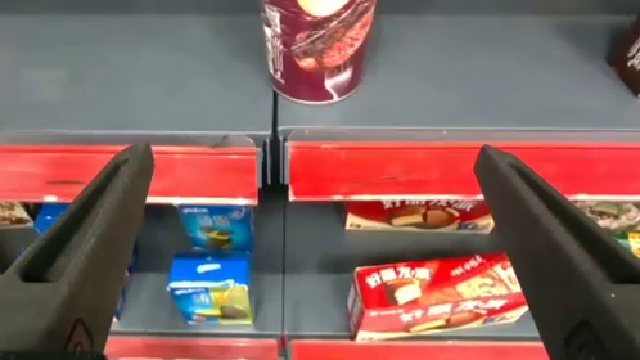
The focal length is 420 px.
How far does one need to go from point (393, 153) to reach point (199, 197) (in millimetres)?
130

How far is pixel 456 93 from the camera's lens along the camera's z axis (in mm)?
292

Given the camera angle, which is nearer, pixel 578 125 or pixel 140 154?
pixel 140 154

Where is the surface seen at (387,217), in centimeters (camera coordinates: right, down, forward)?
(10.5, 5.9, 67.2)

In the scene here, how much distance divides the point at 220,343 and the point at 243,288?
0.14m

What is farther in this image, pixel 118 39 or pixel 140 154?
pixel 118 39

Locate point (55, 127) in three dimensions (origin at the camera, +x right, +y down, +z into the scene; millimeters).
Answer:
(-175, -34, 263)

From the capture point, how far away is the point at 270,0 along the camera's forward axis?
0.23 m

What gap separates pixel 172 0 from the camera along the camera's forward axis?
0.36 meters

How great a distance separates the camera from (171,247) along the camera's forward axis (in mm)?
654

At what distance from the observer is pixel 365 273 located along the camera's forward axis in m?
0.53

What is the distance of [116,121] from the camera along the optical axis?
269mm

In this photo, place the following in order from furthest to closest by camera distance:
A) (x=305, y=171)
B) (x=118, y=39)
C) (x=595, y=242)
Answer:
(x=118, y=39) > (x=305, y=171) > (x=595, y=242)

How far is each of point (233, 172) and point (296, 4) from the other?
11.0 centimetres

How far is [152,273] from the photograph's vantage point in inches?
24.74

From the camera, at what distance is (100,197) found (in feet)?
0.31

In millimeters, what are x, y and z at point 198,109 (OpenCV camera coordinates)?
(-82, -47, 277)

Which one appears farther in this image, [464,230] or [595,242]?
[464,230]

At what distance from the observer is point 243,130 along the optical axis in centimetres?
26.7

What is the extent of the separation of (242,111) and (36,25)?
0.21 metres

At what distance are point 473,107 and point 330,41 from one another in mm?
108

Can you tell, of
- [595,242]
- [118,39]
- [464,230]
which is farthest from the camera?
[464,230]

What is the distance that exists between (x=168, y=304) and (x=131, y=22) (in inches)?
16.40
